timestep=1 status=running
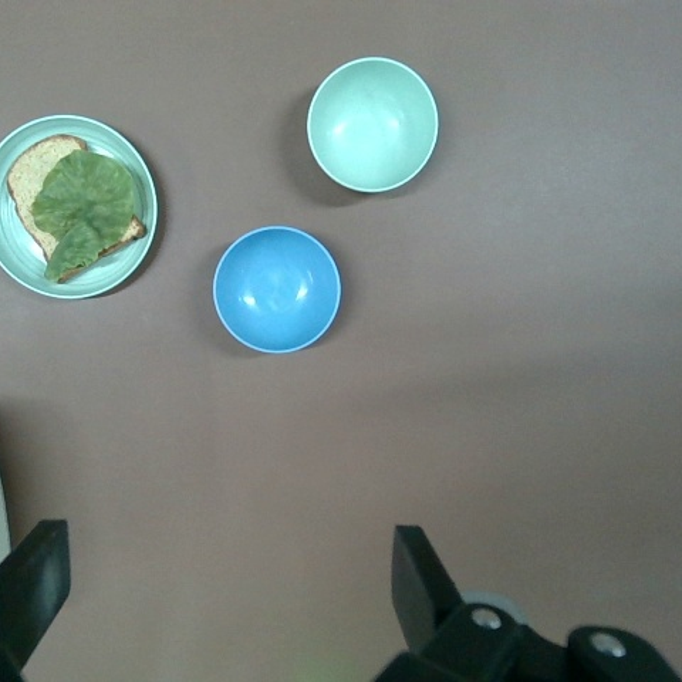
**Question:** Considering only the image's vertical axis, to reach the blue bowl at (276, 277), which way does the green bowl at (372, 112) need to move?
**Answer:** Down.

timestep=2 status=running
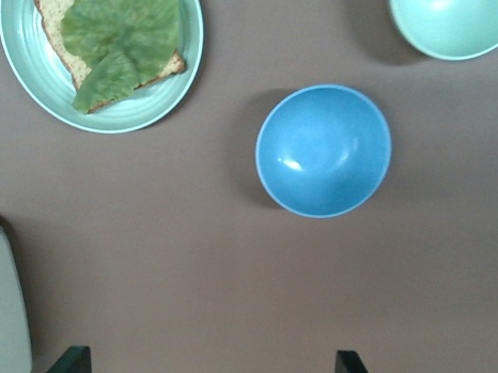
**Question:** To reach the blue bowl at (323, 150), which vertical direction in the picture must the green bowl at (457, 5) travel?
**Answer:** Down.

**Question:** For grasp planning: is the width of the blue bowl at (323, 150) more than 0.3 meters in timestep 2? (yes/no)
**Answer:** No.

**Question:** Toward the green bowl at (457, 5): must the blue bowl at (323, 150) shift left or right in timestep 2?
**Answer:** Right.

